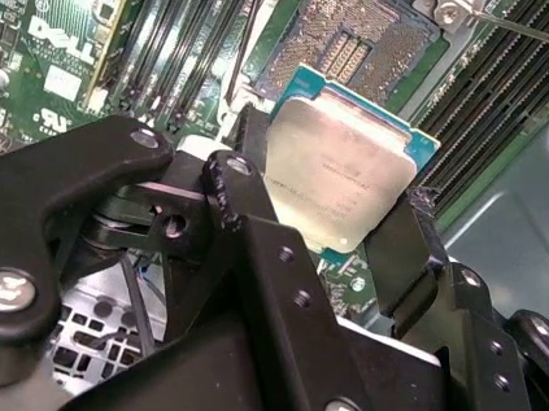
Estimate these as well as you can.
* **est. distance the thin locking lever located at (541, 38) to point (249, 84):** 11.3 cm
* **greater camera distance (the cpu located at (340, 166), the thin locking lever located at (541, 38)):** the thin locking lever
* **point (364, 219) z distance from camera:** 15.2 cm
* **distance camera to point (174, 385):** 6.3 cm
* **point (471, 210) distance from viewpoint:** 23.8 cm
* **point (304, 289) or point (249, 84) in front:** point (304, 289)
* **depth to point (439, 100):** 21.0 cm
